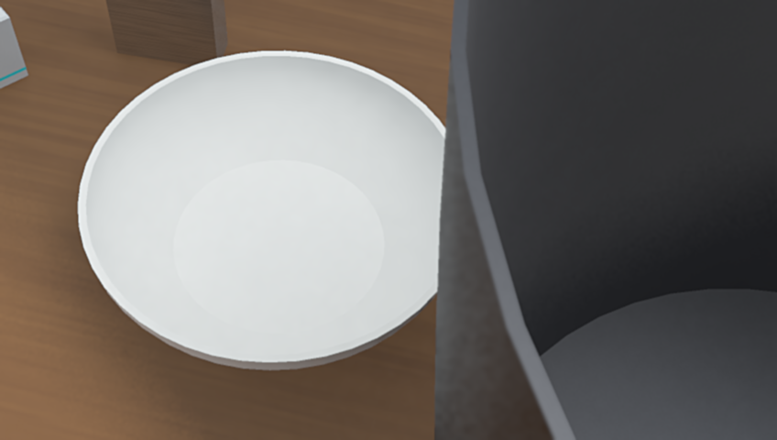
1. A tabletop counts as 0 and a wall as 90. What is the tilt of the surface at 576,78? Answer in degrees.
84
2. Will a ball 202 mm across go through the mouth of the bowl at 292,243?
No.
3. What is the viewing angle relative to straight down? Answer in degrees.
36
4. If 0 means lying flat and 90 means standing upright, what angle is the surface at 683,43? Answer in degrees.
84
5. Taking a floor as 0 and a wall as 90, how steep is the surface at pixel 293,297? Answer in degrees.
0
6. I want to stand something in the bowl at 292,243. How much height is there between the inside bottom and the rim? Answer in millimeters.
29
